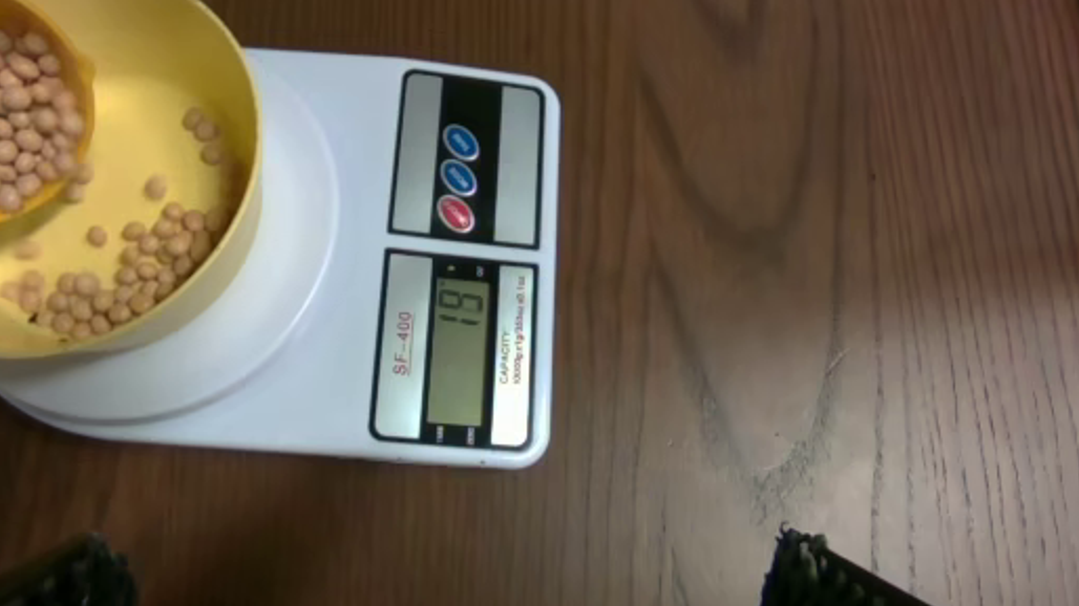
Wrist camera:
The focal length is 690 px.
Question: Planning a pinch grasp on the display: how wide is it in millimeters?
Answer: Roughly 18 millimetres.

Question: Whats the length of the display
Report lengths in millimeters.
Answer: Roughly 51 millimetres.

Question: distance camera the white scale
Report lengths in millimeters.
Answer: Roughly 236 millimetres.

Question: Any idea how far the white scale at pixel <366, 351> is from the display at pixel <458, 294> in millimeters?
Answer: Roughly 39 millimetres.

